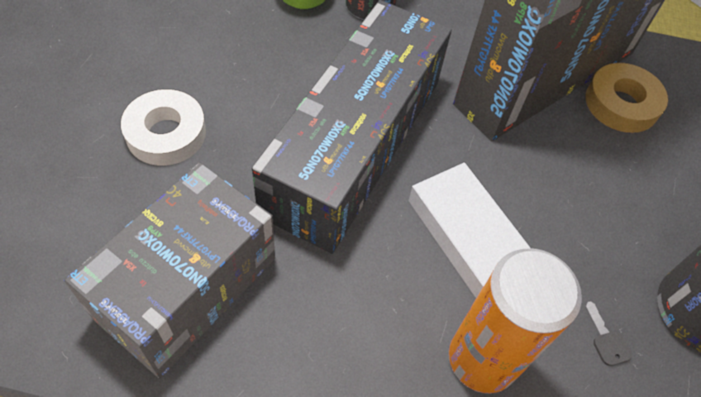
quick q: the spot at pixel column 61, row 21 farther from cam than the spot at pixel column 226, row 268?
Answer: Yes.
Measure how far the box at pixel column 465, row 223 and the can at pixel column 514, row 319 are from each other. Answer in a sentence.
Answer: Measured in 3D, the distance from the box at pixel column 465, row 223 to the can at pixel column 514, row 319 is 16.3 centimetres.
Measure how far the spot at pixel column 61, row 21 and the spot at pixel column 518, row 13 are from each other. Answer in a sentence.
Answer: The distance separating the spot at pixel column 61, row 21 and the spot at pixel column 518, row 13 is roughly 44.5 centimetres.
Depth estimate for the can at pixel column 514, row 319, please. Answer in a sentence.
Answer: The distance between the camera and the can at pixel column 514, row 319 comes out to 36.0 centimetres.
